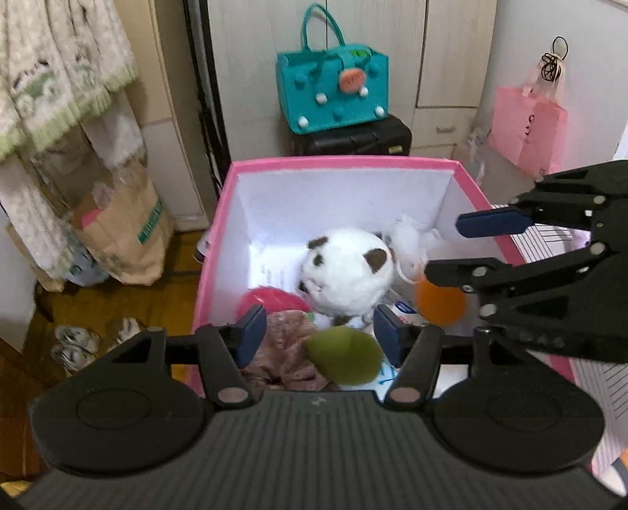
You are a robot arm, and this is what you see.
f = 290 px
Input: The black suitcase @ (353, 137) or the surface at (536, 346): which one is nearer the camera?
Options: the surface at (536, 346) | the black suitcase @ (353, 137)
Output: the surface at (536, 346)
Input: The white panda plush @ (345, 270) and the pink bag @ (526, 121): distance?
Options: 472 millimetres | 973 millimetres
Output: 973 millimetres
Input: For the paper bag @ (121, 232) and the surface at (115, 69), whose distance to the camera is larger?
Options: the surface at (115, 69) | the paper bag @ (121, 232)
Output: the paper bag @ (121, 232)
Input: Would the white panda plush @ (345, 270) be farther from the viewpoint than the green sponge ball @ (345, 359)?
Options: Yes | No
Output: Yes
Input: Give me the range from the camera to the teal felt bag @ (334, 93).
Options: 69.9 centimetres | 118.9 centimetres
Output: 69.9 centimetres
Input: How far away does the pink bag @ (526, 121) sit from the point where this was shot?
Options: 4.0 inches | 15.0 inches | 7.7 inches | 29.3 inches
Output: 29.3 inches
